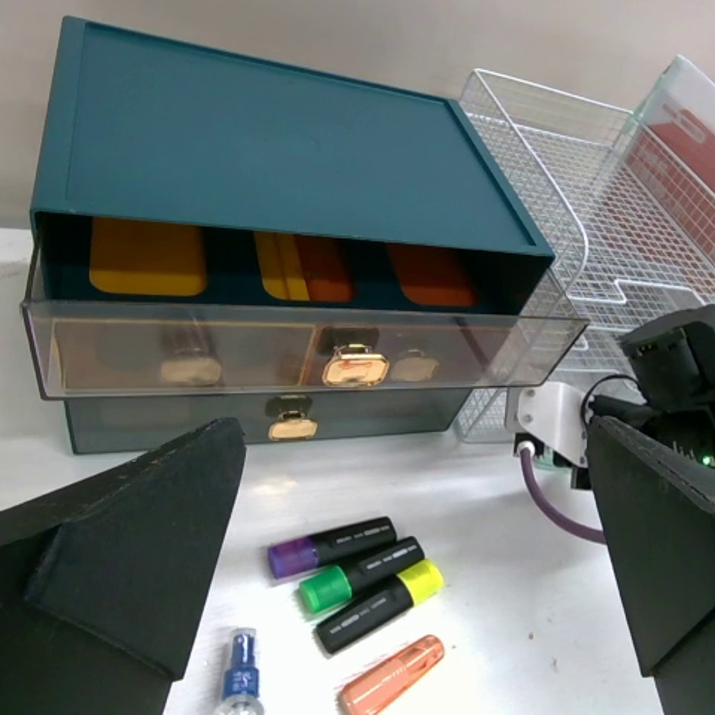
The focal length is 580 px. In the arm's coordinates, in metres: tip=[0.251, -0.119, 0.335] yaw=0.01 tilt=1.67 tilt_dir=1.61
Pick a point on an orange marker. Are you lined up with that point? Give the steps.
Orange marker: pixel (410, 659)
Going straight down, the gripper lands at: (327, 592)
Gap right in the picture ≈ 0.099 m
Gap up in the picture ≈ 0.053 m (measured in the arm's xy plane; from this camera angle, the point appears below the landing spot)
Picture right, in the arm's axes = (cos(yaw), sin(yaw)) = (cos(0.01), sin(0.01)) = (1.000, 0.010)
Picture up, in the arm's axes = (-sin(yaw), cos(yaw)) = (-0.010, 1.000)
Move = gap right × picture right + gap up × picture up = 0.099 × (1.000, 0.010) + 0.053 × (-0.010, 1.000) = (0.098, 0.054) m
Target = tip + move = (0.251, -0.119) + (0.098, 0.054) = (0.349, -0.065) m
Distance to move = √(0.098² + 0.054²) = 0.112 m
Lined up (within 0.02 m)? 0.112 ≥ 0.02, so no
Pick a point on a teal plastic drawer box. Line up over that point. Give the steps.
Teal plastic drawer box: pixel (258, 227)
Going straight down, the gripper lands at: (327, 592)
Gap right in the picture ≈ -0.068 m
Gap up in the picture ≈ 0.201 m
Picture right, in the arm's axes = (cos(yaw), sin(yaw)) = (cos(0.01), sin(0.01)) = (1.000, 0.010)
Picture up, in the arm's axes = (-sin(yaw), cos(yaw)) = (-0.010, 1.000)
Move = gap right × picture right + gap up × picture up = -0.068 × (1.000, 0.010) + 0.201 × (-0.010, 1.000) = (-0.070, 0.200) m
Target = tip + move = (0.251, -0.119) + (-0.070, 0.200) = (0.181, 0.081) m
Distance to move = √((-0.070)² + 0.200²) = 0.212 m
Lined up to begin with (within 0.02 m)? 0.212 ≥ 0.02, so no
